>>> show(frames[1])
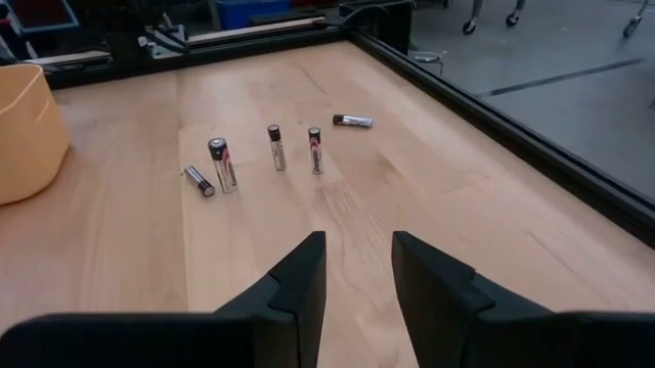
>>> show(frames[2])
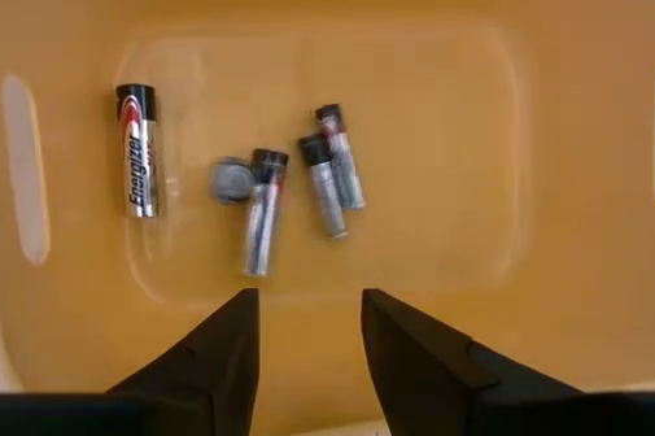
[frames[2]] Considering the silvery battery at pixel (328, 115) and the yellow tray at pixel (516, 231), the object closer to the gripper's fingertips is the silvery battery.
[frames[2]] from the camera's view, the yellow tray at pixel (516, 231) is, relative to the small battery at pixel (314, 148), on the right.
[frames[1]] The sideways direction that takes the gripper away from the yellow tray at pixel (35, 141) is right.
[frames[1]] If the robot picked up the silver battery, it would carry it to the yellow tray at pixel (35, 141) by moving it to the left in the frame.
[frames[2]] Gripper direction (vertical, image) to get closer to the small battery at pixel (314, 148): up.
